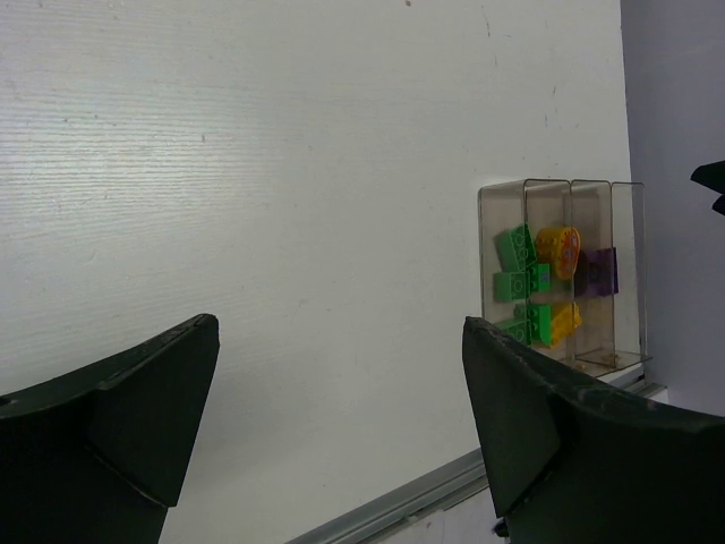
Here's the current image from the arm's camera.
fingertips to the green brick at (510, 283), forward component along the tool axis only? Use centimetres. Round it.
22 centimetres
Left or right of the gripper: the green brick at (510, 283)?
right
